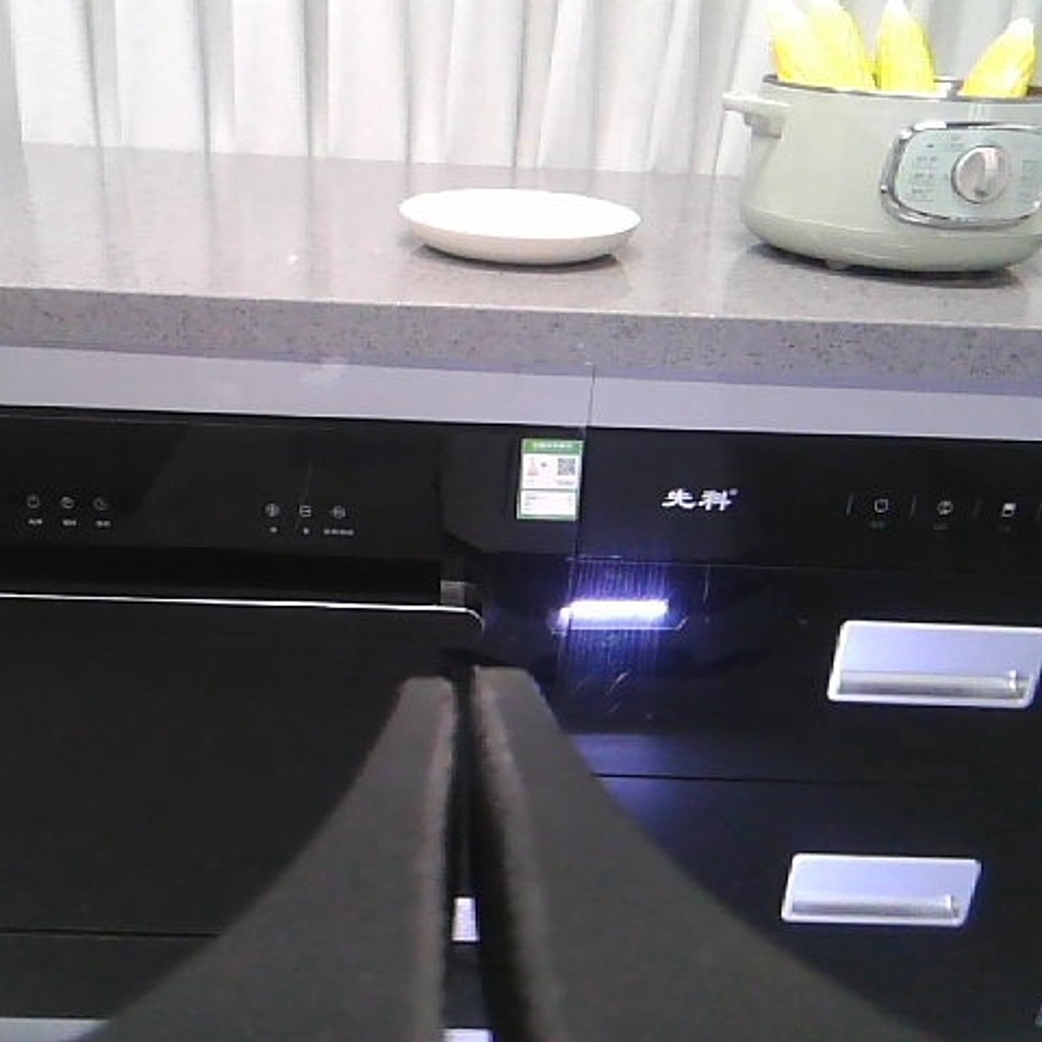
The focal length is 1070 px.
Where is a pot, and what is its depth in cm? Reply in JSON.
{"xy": [875, 179], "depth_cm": 78.7}
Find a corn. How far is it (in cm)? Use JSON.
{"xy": [1006, 66], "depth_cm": 87.2}
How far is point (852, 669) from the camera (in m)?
0.850
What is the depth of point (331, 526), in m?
0.797
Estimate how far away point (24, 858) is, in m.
0.944
